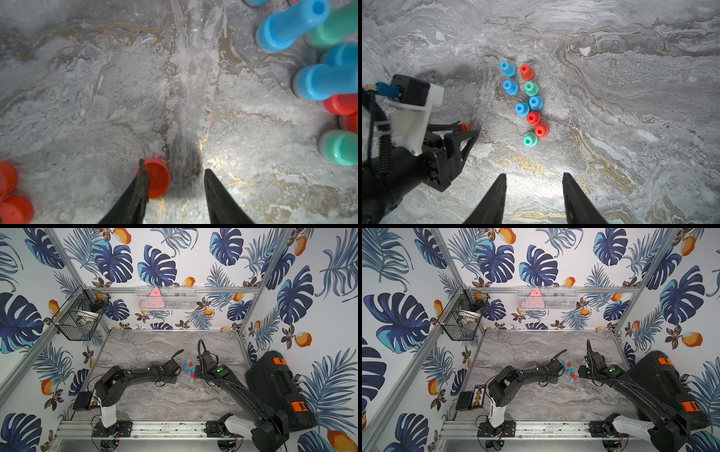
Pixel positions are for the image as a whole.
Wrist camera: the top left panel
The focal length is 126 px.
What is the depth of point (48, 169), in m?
0.096
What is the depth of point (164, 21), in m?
0.097
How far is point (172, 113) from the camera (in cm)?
10.0
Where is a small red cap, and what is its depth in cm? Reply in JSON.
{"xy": [157, 177], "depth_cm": 9.5}
